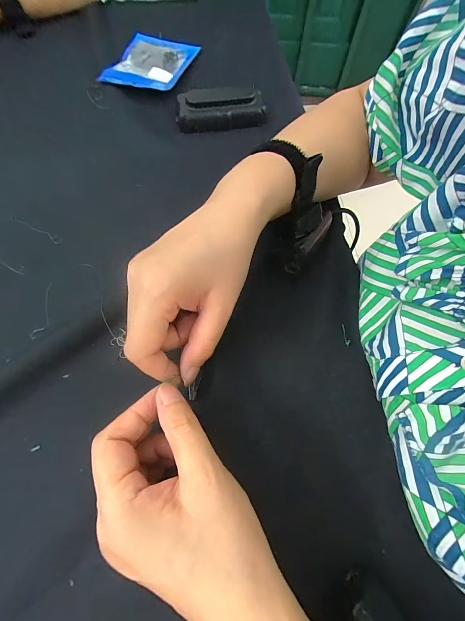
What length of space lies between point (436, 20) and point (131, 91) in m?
0.330

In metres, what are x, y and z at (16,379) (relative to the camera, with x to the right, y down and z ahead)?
(-0.169, 0.054, 0.230)

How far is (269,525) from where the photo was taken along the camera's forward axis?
0.209 m

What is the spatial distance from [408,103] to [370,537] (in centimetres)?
31.9

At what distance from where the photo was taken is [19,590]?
0.186 meters

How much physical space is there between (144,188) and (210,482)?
1.338ft

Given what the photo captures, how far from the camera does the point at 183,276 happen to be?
17.6cm

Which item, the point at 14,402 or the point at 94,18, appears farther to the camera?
the point at 94,18

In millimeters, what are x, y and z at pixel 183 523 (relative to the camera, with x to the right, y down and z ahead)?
(-23, 100, 138)

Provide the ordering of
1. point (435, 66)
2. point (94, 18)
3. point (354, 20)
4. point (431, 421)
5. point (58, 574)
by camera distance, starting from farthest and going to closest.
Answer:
point (354, 20) > point (94, 18) > point (435, 66) > point (58, 574) > point (431, 421)

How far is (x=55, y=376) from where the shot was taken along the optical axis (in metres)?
0.239

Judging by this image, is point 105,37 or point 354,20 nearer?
point 105,37

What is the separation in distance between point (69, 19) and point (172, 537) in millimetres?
715

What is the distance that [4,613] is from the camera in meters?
0.181

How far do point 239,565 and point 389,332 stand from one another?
6.59 inches

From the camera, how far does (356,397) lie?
0.786 feet

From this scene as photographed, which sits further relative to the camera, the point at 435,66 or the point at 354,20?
the point at 354,20

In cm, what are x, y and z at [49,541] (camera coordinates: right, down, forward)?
(-12.3, 15.4, 19.7)

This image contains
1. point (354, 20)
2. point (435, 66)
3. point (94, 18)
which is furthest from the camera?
point (354, 20)

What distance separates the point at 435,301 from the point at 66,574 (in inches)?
11.47

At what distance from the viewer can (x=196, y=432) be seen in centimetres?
16.2

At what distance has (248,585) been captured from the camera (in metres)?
0.130

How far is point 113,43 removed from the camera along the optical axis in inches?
20.70
